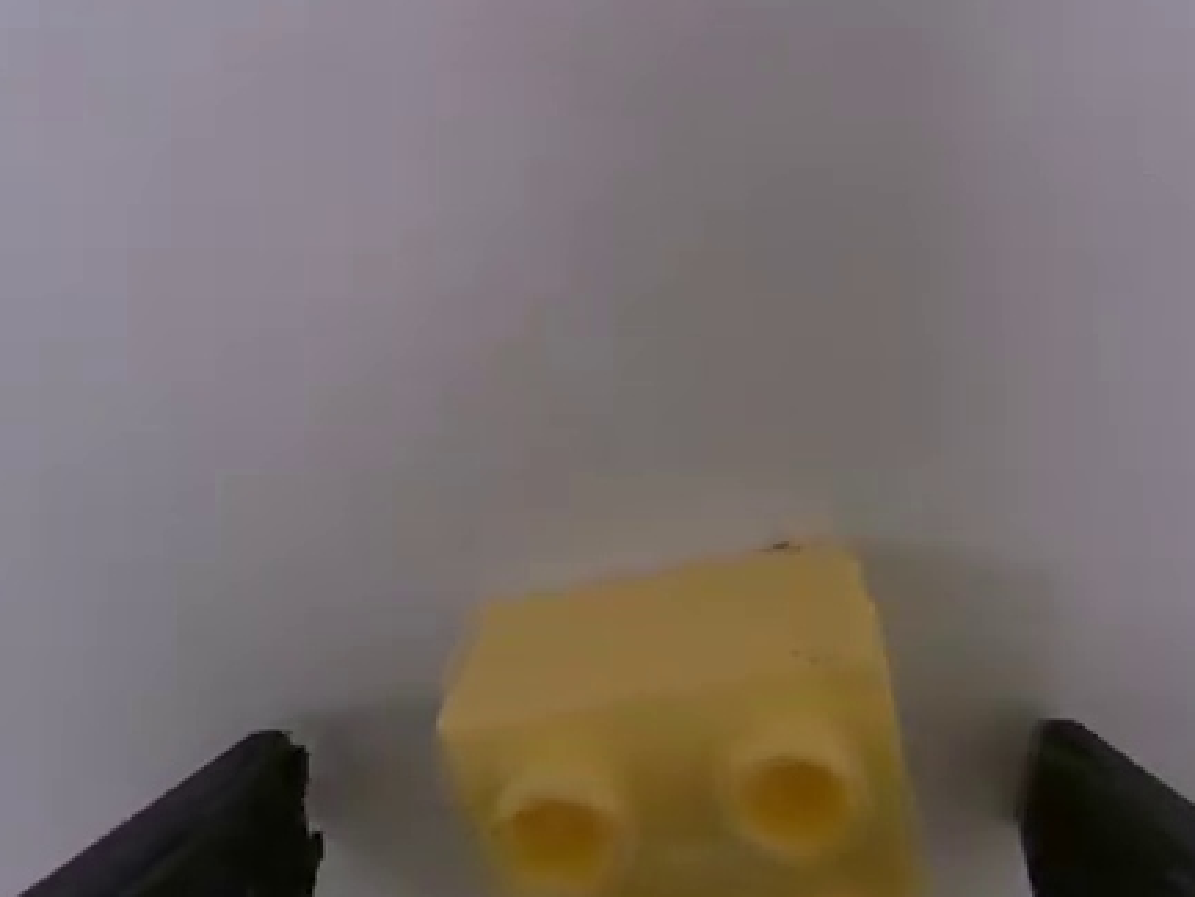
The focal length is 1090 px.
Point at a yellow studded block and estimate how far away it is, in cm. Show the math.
Location: (727, 782)
Opposite edges: (492, 864), (909, 783)
Span in pixels = sqrt((909 - 492)^2 + (864 - 783)^2) = 425 px
True span: about 3.0 cm
Distance from the camera = focal length * true span / span in pixels = 1090 * 3.0 / 425 = 7.7 cm
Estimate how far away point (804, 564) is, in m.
0.09
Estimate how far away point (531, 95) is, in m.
0.08
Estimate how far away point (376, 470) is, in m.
0.09
